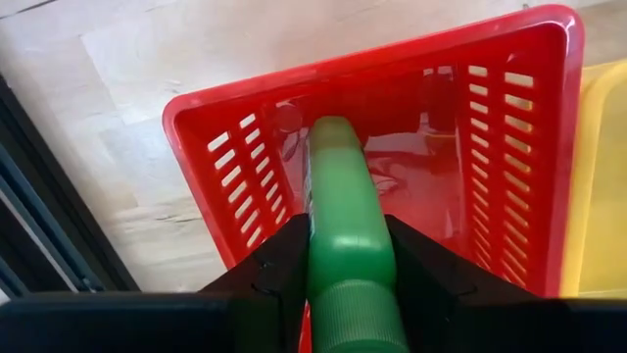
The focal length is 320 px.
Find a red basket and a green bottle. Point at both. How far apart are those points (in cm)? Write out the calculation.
Red basket: pixel (456, 98), depth: about 13.5 cm
Green bottle: pixel (351, 279), depth: about 7.6 cm
Difference in the image plane: about 7.8 cm
Depth difference = 13.5 - 7.6 = 5.9 cm
Total distance = sqrt(difference in the image plane^2 + depth difference^2) = sqrt(7.8^2 + 5.9^2) = 9.8 cm
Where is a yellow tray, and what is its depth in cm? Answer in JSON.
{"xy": [595, 249], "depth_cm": 15.8}
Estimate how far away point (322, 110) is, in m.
0.14
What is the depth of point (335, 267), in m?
0.08
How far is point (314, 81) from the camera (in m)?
0.08
